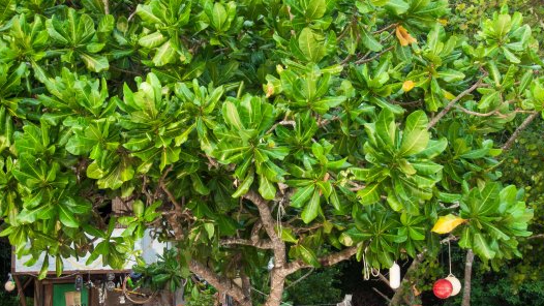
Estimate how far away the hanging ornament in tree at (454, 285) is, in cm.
1004.7
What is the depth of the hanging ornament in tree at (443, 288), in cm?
1002.3
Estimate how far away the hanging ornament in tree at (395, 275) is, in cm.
978.1
